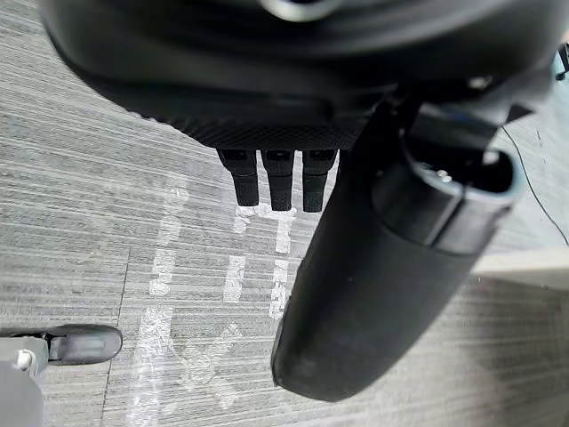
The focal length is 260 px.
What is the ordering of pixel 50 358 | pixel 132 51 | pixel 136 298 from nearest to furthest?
1. pixel 132 51
2. pixel 50 358
3. pixel 136 298

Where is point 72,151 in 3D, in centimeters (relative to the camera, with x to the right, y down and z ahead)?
(-41.3, -13.7, 48.7)

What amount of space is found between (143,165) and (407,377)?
0.923 m

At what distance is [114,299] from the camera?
0.506 m

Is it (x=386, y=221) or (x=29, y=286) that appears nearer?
(x=386, y=221)

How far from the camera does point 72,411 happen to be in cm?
45.5

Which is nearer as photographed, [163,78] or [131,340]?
[163,78]

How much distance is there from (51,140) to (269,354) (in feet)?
2.016

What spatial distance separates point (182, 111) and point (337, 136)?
3.4cm

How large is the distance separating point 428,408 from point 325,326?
3.368ft

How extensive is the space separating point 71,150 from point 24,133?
0.069 meters

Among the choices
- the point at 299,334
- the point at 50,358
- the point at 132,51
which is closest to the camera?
the point at 132,51

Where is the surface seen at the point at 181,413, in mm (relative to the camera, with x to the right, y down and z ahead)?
(-234, 377, 537)

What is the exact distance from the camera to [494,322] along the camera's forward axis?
106.3cm

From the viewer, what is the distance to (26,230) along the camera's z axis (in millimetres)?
437

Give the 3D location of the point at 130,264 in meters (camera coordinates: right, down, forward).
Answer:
(-0.332, 0.076, 0.530)

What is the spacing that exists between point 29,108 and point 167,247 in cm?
33.6

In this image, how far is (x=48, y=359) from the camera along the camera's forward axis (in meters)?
0.398

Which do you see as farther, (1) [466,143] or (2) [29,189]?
(2) [29,189]

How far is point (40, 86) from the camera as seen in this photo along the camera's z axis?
0.470m

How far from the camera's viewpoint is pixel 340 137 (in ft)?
0.212

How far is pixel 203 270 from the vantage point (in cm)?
59.8

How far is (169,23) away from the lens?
0.038 metres
